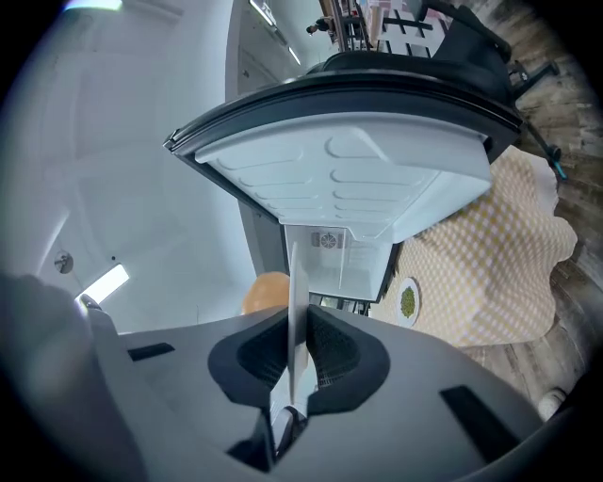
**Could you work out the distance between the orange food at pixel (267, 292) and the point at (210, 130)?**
19.0 cm

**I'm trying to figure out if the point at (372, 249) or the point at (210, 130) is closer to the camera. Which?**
the point at (210, 130)

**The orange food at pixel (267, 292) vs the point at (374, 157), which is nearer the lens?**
the orange food at pixel (267, 292)

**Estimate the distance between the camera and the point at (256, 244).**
188.1 cm

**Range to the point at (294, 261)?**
10.1 cm

